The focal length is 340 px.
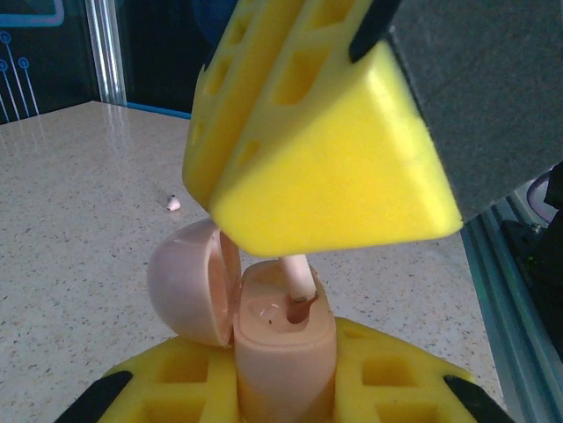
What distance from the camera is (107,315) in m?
0.251

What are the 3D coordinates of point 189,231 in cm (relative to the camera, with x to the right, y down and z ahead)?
(-1.9, 0.4, 6.9)

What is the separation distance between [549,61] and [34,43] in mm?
746

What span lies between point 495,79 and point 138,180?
442 mm

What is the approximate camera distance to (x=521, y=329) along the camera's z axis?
0.291m

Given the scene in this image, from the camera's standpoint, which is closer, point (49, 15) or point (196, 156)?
point (196, 156)

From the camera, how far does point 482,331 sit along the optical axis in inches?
10.69

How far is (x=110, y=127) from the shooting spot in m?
0.587

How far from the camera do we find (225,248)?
75mm

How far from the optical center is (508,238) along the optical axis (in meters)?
0.390

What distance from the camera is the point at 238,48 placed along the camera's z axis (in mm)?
76

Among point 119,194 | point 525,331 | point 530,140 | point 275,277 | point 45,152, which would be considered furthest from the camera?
point 45,152

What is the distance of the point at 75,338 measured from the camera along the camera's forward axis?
231 mm

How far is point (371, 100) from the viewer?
41mm

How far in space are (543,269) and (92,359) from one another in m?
0.387

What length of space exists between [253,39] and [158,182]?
15.43 inches

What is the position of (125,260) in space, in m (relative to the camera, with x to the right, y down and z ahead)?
(-0.139, 0.044, 0.304)

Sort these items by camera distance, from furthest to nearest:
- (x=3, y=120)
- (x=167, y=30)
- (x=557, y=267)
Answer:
(x=167, y=30) → (x=3, y=120) → (x=557, y=267)

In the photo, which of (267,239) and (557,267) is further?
(557,267)

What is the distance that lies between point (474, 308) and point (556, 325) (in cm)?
6.4

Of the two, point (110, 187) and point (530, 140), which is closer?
point (530, 140)

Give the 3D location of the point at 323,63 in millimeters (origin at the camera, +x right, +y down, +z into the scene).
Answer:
(6, -22, 51)

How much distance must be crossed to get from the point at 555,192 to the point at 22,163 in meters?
0.596
